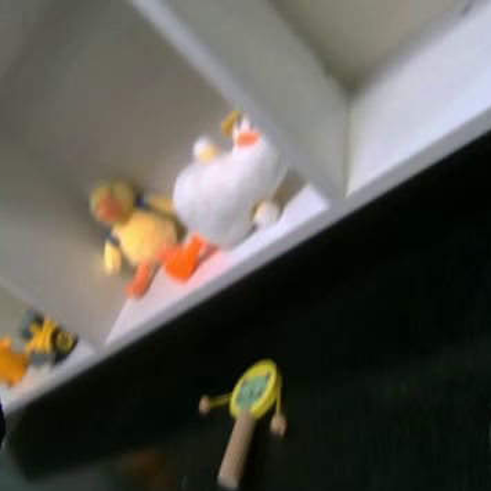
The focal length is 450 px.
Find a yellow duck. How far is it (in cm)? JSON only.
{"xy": [136, 215], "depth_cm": 50.9}
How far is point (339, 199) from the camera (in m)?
0.301
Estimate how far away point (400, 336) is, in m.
0.308
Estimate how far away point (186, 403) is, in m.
0.465
